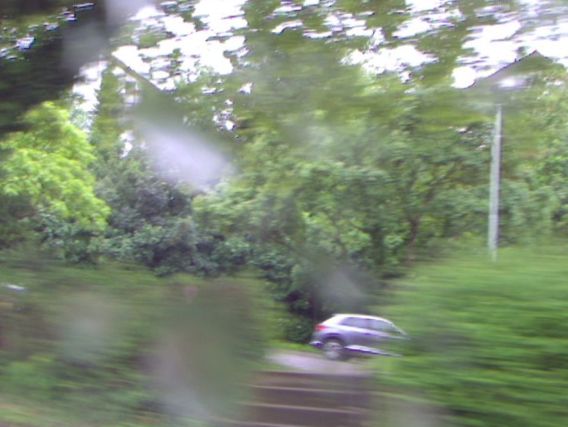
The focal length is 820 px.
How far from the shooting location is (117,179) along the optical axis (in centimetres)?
4985

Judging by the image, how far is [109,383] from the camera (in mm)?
7396

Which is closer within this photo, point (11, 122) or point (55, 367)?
point (55, 367)

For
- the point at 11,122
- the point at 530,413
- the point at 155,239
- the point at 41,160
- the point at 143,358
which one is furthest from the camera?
the point at 155,239

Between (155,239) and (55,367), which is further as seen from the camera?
(155,239)

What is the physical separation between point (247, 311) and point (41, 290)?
2.45 meters

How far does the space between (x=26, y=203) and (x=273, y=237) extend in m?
11.7

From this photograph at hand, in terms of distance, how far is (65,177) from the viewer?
33.5m

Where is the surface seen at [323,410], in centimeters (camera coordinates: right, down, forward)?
(36, 177, 776)

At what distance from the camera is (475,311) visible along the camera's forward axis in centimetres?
634

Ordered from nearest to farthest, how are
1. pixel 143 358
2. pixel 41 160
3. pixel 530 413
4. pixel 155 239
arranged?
pixel 530 413
pixel 143 358
pixel 41 160
pixel 155 239

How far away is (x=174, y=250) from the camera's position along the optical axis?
153ft

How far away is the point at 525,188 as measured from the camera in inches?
1251

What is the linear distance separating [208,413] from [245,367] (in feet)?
3.83

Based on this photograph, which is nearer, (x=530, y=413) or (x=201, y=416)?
(x=530, y=413)

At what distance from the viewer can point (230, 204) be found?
3327cm

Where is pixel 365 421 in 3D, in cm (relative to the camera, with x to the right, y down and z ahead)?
(71, 179, 744)

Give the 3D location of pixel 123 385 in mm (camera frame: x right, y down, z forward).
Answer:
(-1464, 1505, 7336)

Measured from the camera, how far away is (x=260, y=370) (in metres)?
8.74

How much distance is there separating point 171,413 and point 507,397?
2961mm

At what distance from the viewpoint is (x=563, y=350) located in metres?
6.08

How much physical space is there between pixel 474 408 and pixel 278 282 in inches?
1643

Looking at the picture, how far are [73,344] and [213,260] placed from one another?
40575 millimetres
